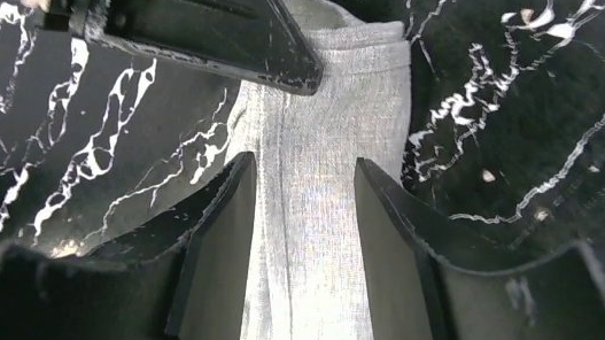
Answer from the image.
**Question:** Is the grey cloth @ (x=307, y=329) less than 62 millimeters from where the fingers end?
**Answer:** No

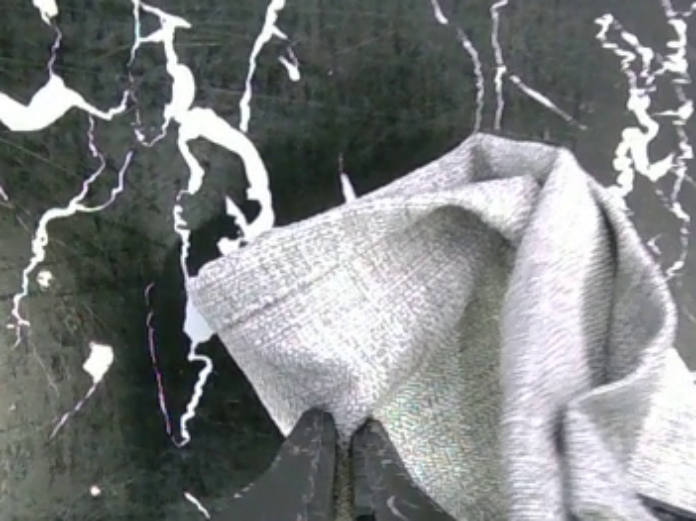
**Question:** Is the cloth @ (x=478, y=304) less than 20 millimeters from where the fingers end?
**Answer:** No

